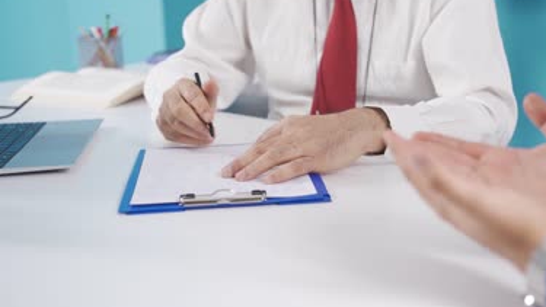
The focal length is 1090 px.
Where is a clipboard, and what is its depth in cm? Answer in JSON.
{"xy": [214, 197], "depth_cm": 119.6}
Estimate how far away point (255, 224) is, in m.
1.136
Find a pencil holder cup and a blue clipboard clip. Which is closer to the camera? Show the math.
Pencil holder cup: pixel (101, 51), depth: about 219.9 cm
Blue clipboard clip: pixel (223, 198), depth: about 119.5 cm
Compare the depths: 119.5 < 219.9
Closer to the camera: blue clipboard clip
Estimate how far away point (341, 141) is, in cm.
131.0
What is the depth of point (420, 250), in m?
1.061
